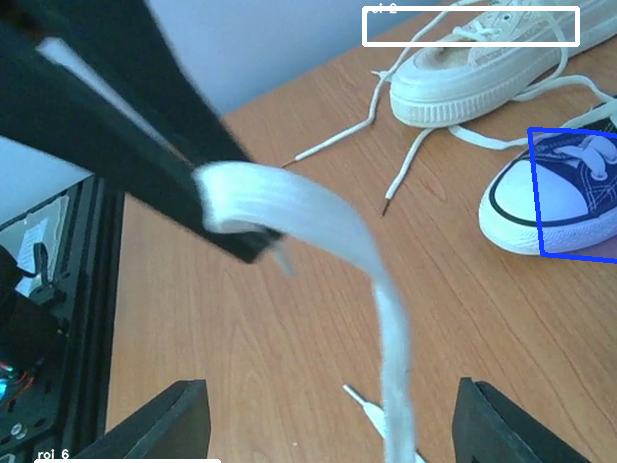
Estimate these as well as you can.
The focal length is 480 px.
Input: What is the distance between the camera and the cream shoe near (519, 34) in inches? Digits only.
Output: 15.8
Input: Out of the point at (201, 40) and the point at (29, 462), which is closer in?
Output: point at (29, 462)
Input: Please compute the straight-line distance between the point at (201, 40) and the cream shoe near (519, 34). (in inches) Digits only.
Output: 15.4
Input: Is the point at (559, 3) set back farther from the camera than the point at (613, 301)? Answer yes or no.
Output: Yes.
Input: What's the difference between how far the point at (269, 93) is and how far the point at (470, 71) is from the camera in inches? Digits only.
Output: 9.0
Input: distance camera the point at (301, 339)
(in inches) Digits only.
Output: 14.1
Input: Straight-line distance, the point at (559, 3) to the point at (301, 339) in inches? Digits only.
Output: 14.1
